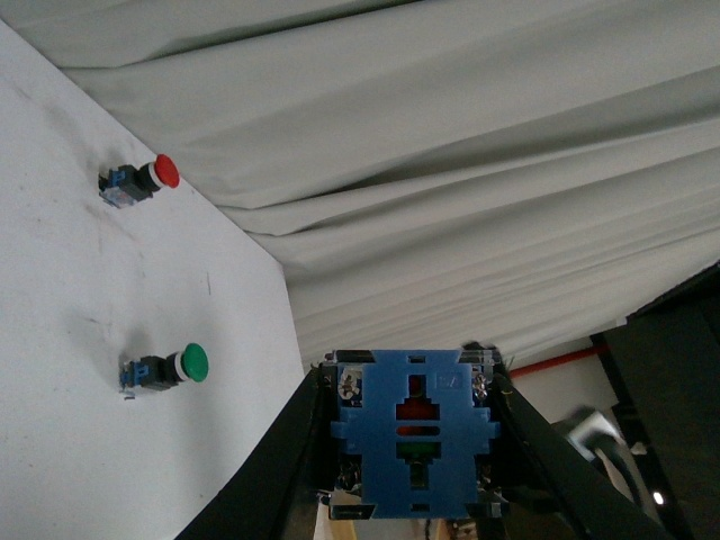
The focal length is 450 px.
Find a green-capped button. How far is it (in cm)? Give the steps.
Position in the image: (194, 362)
Opposite edges: (195, 343), (195, 380)
Size in the image = 380 − 343 = 37 px
Actual size ≈ 3.6 cm
Depth = focal length × actual size / size in the image = 450 × 3.6 / 37 = 43.8 cm
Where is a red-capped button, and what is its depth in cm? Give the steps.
Position in the image: (165, 169)
Opposite edges: (159, 156), (174, 187)
Size in the image = √((174 − 159)² + (187 − 156)²) = 34 px
Actual size ≈ 3.6 cm
Depth = focal length × actual size / size in the image = 450 × 3.6 / 34 = 47.6 cm
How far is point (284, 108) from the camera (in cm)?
55.9
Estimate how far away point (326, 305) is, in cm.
118.4
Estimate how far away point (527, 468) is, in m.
0.073
